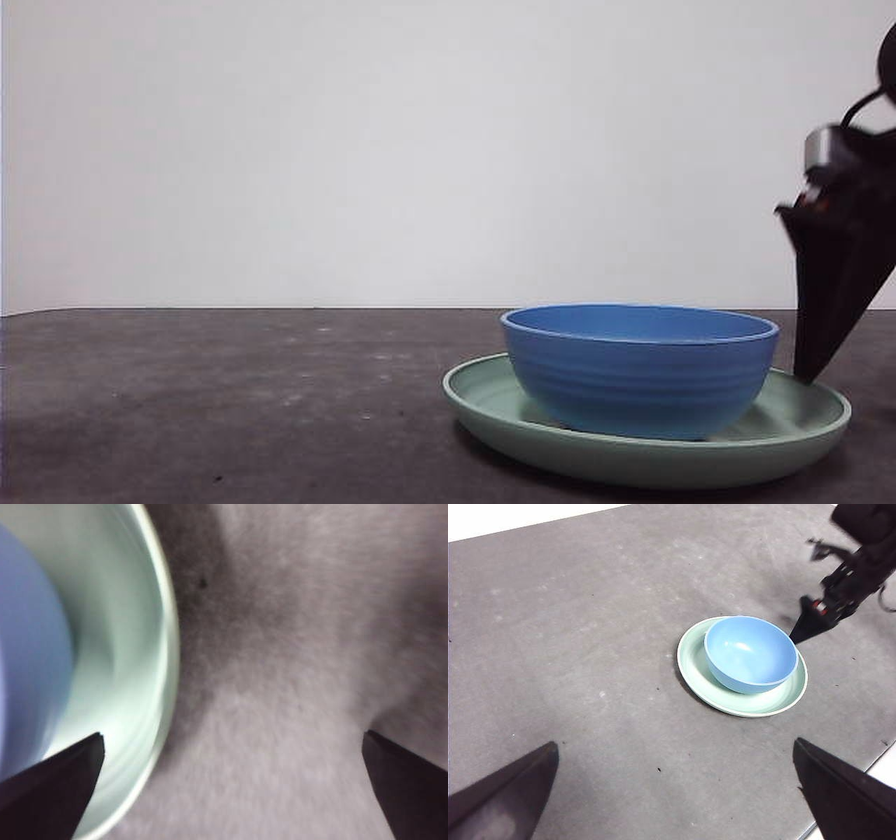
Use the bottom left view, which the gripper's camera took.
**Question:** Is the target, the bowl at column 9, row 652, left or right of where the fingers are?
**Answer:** left

